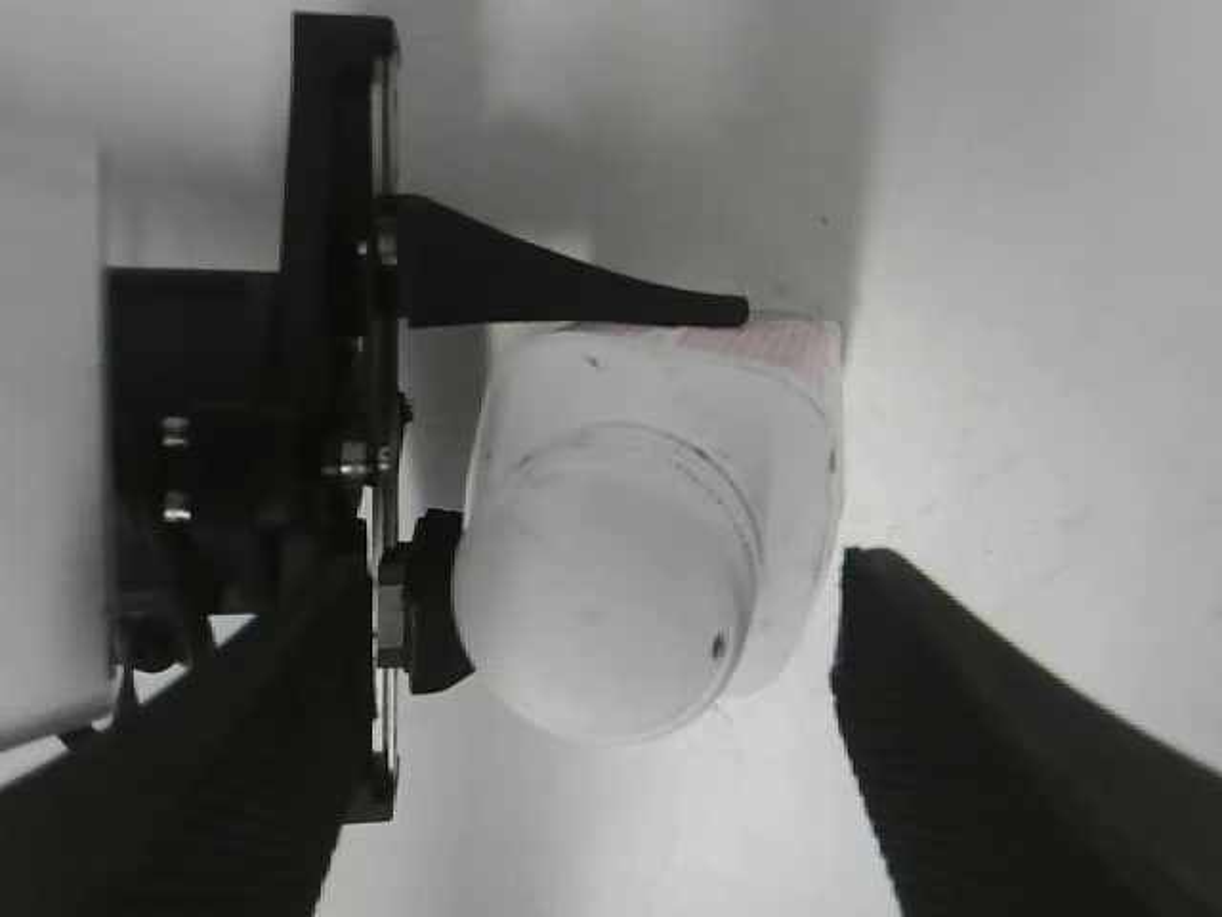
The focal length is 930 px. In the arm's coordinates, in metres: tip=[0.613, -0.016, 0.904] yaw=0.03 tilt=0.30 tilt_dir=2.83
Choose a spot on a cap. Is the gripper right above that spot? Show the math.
Cap: pixel (611, 583)
Spot straight below the gripper: (606, 620)
Error right in the image ≈ 0.002 m
Error up in the image ≈ 0.007 m
Image right, in the arm's axes = (cos(yaw), sin(yaw)) = (cos(0.03), sin(0.03)) = (1.000, 0.030)
Image up, in the arm's axes = (-sin(yaw), cos(yaw)) = (-0.030, 1.000)
Move = error right × image right + error up × image up = 0.002 × (1.000, 0.030) + 0.007 × (-0.030, 1.000) = (0.002, 0.007) m
New position = tip + move = (0.613, -0.016) + (0.002, 0.007) = (0.615, -0.009) m
Length of the move = √(0.002² + 0.007²) = 0.007 m
Lined up (within 0.02 m)? 0.007 < 0.02, so yes
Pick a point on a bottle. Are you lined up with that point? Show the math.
Bottle: pixel (783, 409)
Spot straight below the gripper: (606, 620)
Error right in the image ≈ 0.020 m
Error up in the image ≈ 0.021 m
Image right, in the arm's axes = (cos(yaw), sin(yaw)) = (cos(0.03), sin(0.03)) = (1.000, 0.030)
Image up, in the arm's axes = (-sin(yaw), cos(yaw)) = (-0.030, 1.000)
Move = error right × image right + error up × image up = 0.020 × (1.000, 0.030) + 0.021 × (-0.030, 1.000) = (0.019, 0.022) m
New position = tip + move = (0.613, -0.016) + (0.019, 0.022) = (0.632, 0.006) m
Length of the move = √(0.019² + 0.022²) = 0.029 m
Lined up (within 0.02 m)? 0.029 ≥ 0.02, so no
